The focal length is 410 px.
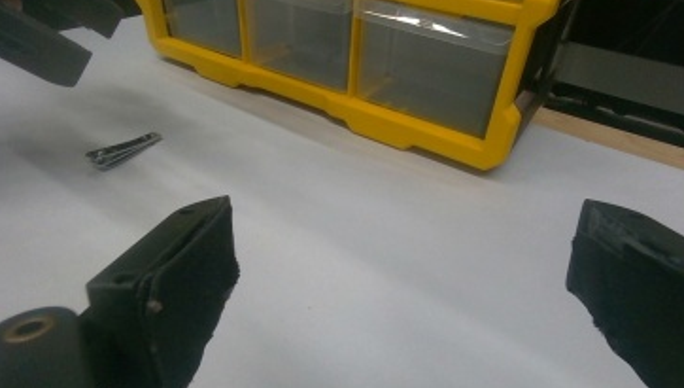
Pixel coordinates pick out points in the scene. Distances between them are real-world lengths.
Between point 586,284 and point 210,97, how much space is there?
0.372m

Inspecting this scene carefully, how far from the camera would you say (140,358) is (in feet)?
0.214

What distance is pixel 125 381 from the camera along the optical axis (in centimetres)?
6.7

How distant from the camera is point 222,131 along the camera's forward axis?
345 mm

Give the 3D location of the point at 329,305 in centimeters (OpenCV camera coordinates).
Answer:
(-0.6, 5.7, 20.9)

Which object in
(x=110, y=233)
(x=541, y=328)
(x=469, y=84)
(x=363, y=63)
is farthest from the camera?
(x=363, y=63)

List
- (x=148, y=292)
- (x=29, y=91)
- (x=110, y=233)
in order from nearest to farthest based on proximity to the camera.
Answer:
1. (x=148, y=292)
2. (x=110, y=233)
3. (x=29, y=91)

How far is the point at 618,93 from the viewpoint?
1.448 m

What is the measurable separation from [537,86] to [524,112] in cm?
4.0

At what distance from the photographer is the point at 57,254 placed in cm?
23.0

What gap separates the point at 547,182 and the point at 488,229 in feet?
0.268

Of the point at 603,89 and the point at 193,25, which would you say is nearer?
the point at 193,25

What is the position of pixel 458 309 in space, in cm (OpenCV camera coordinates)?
(6.0, 5.9, 20.8)

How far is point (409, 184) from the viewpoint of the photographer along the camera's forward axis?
29.5 cm

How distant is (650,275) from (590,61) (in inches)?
66.58

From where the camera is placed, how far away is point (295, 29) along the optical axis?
348mm

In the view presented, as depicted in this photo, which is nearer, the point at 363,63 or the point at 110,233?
the point at 110,233

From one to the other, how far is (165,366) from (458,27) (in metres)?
0.261

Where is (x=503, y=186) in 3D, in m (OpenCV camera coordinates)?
(0.119, -0.006, 0.298)

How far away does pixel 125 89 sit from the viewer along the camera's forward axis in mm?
400

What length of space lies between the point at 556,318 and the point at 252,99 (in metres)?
0.313

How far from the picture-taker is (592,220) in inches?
3.22
